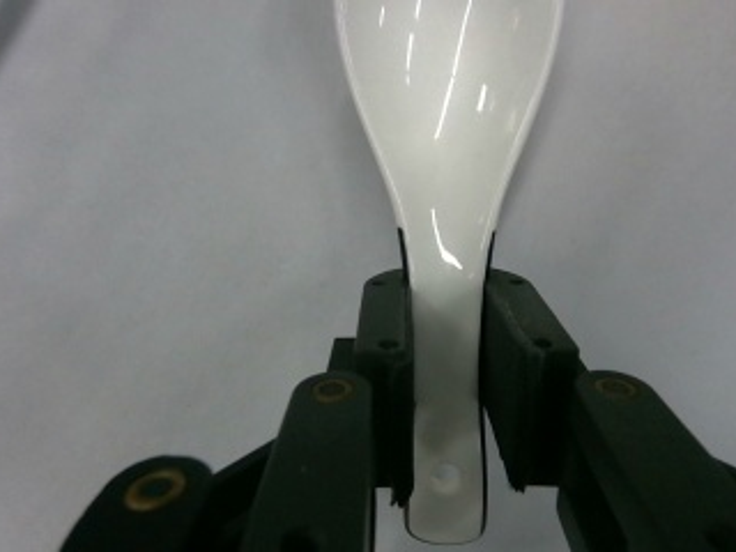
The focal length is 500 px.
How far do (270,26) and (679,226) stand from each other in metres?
0.111

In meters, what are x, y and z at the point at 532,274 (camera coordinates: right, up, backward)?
(0.040, 0.000, -0.120)

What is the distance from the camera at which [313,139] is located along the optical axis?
121 millimetres

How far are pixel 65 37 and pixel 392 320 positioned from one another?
0.107m

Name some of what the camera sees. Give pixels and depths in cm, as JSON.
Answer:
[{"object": "spoon", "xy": [456, 104], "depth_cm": 9.2}]

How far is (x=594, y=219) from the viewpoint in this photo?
0.119 m

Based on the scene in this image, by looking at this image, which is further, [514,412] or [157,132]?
[157,132]

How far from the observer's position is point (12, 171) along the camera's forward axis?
125 mm

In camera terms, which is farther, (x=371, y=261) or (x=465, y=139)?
(x=371, y=261)

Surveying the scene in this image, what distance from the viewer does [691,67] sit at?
0.117 metres

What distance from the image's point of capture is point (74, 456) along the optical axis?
12.6 cm

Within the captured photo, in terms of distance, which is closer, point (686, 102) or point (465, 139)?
point (465, 139)

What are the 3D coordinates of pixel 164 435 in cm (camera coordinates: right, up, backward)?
(-4.9, -3.9, -12.5)

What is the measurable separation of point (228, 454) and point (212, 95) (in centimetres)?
8.7

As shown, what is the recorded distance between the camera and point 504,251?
0.120m

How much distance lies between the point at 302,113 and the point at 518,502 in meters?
0.102

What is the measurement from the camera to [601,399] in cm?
6.6

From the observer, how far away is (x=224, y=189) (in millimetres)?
123
